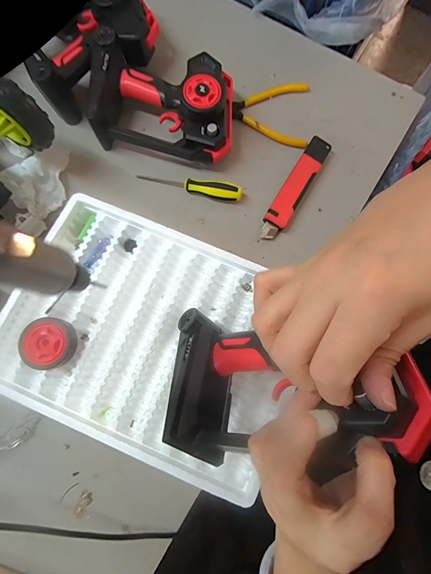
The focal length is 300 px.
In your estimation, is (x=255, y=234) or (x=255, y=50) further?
(x=255, y=50)

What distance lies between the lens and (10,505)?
0.344 metres

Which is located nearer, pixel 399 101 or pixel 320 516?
pixel 320 516

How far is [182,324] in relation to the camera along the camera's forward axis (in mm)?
320

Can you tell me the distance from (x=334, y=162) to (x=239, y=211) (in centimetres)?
16.5

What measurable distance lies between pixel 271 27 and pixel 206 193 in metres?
0.328

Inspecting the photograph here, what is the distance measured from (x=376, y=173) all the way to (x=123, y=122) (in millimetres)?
382

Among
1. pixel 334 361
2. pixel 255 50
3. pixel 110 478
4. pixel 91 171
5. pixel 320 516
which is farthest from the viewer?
pixel 255 50

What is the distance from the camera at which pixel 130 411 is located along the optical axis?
36.0cm

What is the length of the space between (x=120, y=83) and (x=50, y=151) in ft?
0.457

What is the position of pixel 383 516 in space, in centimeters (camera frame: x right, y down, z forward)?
(7.4, 10.1, 13.2)

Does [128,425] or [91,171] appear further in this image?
[91,171]

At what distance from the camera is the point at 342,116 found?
0.462 metres

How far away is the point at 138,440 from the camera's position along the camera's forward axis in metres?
0.333

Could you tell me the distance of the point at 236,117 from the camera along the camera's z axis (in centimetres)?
45.7

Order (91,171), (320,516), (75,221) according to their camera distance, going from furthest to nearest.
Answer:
(91,171) → (75,221) → (320,516)

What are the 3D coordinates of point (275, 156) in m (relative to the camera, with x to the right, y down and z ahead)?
(0.090, -0.196, 0.450)

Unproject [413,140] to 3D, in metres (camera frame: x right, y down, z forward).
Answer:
(0.325, -0.240, 0.491)

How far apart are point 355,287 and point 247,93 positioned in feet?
1.512

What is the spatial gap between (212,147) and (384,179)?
32.3 cm

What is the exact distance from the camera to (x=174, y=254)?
403mm

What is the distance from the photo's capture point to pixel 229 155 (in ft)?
1.471

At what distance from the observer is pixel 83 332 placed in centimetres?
37.5
